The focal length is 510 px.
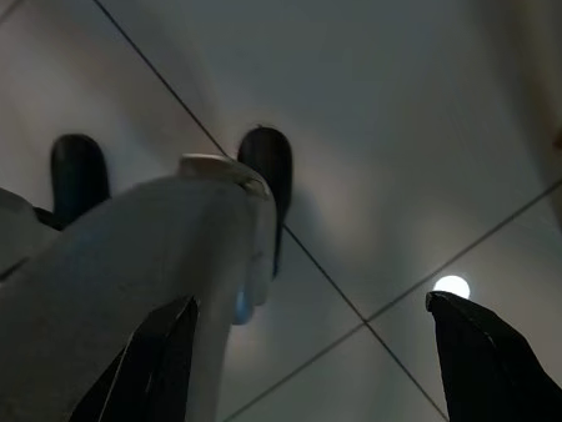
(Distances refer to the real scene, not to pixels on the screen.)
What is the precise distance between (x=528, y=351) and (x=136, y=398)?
2.58 inches

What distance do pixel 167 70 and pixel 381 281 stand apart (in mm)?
365

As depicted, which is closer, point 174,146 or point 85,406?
point 85,406

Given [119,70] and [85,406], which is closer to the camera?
[85,406]

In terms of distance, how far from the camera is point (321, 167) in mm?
612

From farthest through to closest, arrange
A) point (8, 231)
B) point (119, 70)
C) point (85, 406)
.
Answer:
point (119, 70)
point (8, 231)
point (85, 406)

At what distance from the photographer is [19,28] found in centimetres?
60.7

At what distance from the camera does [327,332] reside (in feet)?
2.13

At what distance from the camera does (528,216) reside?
1.988 ft

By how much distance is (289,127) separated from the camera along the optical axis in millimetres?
609

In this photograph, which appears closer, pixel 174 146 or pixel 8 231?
pixel 8 231

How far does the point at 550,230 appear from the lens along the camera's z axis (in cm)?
60.6

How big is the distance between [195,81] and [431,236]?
339 mm

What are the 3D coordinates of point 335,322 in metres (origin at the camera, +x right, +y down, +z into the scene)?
(0.069, 0.144, 0.643)

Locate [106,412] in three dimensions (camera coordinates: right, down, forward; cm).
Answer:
(-2.6, 3.0, 7.4)

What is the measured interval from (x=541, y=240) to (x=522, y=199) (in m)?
0.06

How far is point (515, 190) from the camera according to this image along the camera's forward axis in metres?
0.60

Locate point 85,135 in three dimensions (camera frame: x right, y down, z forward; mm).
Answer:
(-239, -92, 615)

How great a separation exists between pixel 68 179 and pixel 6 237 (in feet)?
0.67

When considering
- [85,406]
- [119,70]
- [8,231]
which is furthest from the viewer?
[119,70]

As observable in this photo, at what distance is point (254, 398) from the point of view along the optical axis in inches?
26.08

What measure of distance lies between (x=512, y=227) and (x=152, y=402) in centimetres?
61.0

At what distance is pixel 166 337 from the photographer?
0.09 metres
